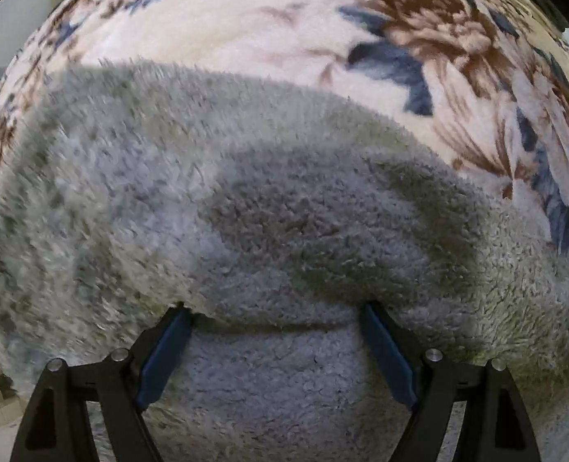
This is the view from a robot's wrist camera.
Compute the depth of the surface at <324, 238> in camera coordinates.
Answer: Approximately 0.102 metres.
Find the distance between the surface at <264, 230> and the camera.
Answer: It's about 0.104 metres away.
Camera-to-surface at <119, 266> range?
Answer: Estimated at 0.100 metres.
how far away is the surface at <320, 438> from the camera in this shot
Answer: Somewhere near 0.091 metres.
Depth estimate for the surface at <151, 367>, please.
Answer: Roughly 0.064 metres from the viewpoint.
If I'm looking through this camera, how far away is the surface at <398, 207>?
Answer: That's 0.105 metres.
